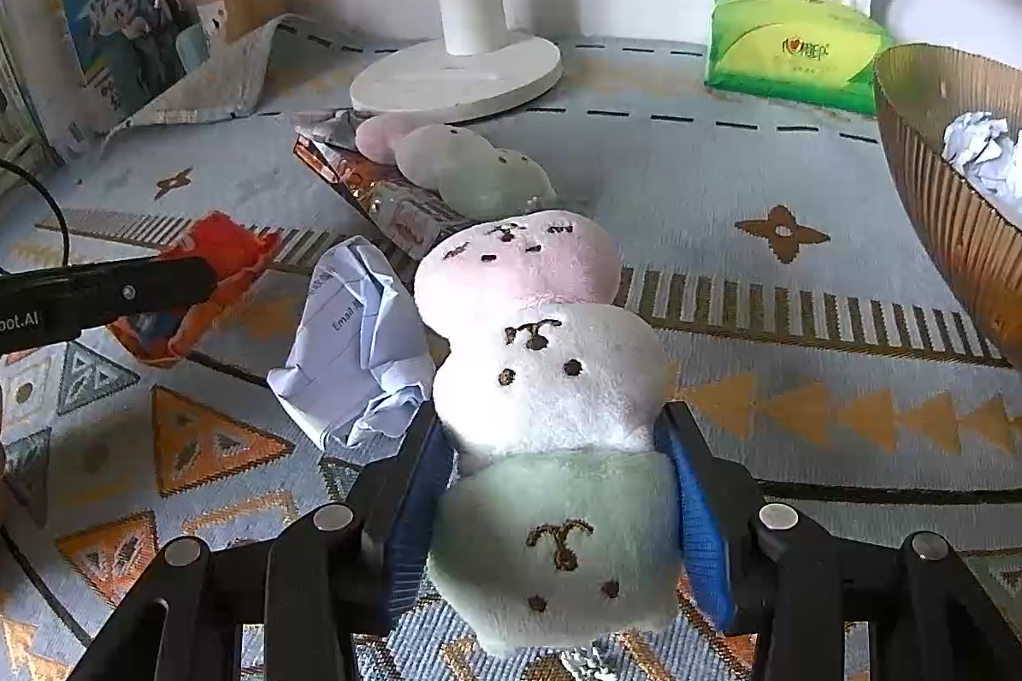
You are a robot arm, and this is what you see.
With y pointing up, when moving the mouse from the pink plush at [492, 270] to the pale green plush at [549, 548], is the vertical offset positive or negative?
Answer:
negative
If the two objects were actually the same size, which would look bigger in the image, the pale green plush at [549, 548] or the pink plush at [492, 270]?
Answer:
the pale green plush
